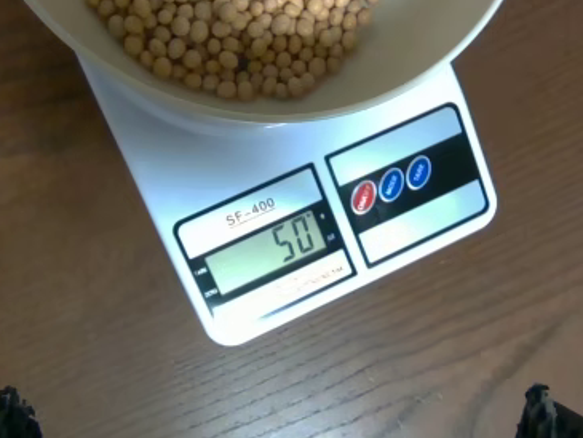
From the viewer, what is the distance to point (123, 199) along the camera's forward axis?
23.9 centimetres

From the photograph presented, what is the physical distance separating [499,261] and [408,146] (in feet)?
0.269

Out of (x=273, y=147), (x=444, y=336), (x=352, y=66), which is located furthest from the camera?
(x=444, y=336)

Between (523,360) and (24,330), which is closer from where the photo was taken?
(24,330)

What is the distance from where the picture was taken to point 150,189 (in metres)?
0.220

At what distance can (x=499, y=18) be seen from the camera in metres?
0.273

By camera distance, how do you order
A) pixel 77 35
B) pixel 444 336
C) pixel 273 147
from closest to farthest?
pixel 77 35
pixel 273 147
pixel 444 336

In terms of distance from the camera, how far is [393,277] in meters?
0.259

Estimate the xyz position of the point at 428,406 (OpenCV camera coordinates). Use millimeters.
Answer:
(70, 95, 260)

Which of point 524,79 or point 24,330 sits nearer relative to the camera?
point 24,330

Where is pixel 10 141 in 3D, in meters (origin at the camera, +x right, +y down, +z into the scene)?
(-0.126, -0.035, 0.231)

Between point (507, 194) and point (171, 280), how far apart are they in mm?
175

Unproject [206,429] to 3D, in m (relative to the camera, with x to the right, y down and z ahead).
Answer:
(-0.040, 0.100, 0.241)

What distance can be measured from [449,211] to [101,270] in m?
0.165

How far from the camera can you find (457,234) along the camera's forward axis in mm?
249

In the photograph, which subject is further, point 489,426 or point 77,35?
point 489,426

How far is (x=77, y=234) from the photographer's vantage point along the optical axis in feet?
0.769

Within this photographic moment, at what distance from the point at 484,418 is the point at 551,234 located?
102 mm

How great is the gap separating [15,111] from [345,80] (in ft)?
0.486

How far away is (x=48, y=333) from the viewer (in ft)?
0.757

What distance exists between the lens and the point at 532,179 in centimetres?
27.4

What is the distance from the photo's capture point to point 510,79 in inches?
10.76
